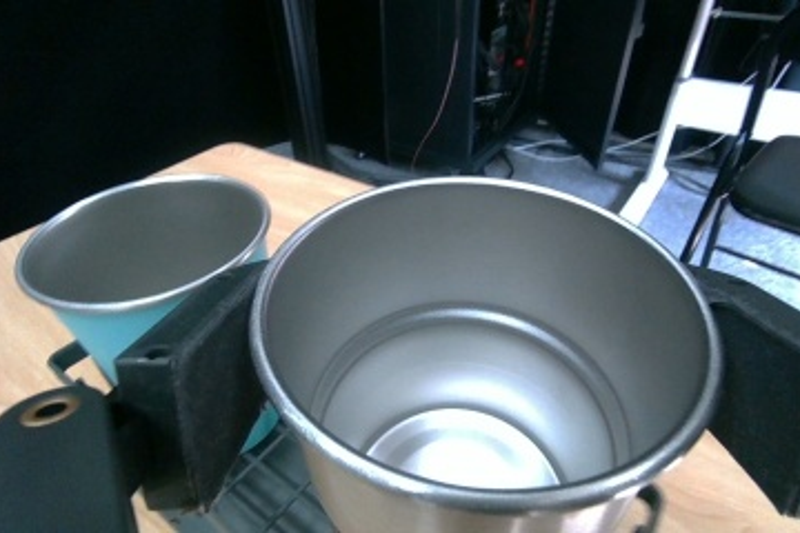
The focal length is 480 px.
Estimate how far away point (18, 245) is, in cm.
44.6
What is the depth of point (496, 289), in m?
0.119
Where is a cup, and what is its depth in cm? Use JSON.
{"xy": [118, 256], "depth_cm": 20.8}
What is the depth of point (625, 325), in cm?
9.7
